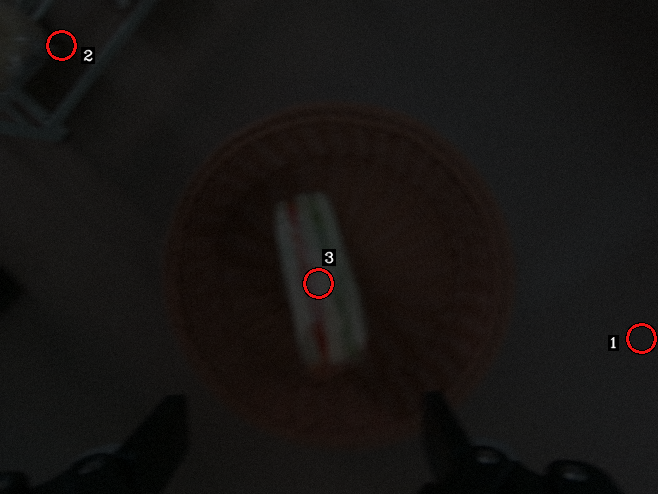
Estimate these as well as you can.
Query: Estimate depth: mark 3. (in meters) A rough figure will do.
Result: Mark 3 sits about 0.32 metres away.
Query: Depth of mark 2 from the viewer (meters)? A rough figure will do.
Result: Estimated at 0.37 metres.
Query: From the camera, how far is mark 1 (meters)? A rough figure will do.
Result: Its depth is about 0.38 metres.
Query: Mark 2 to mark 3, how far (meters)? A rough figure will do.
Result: The distance is about 0.33 metres.
